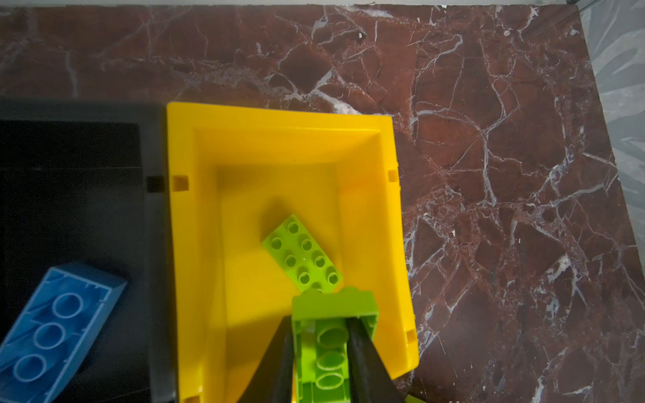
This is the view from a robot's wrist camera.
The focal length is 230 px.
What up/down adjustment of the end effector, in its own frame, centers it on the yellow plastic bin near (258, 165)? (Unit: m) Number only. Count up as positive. 0.029
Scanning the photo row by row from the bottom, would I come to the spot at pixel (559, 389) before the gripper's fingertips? yes
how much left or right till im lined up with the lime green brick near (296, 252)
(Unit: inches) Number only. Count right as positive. -0.7
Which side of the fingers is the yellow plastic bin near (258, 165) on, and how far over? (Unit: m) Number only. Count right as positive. -0.050
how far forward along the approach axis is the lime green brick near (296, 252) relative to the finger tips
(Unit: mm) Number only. 70
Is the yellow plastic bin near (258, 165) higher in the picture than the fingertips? yes
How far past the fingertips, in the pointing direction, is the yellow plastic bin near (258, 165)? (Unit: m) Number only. 0.113
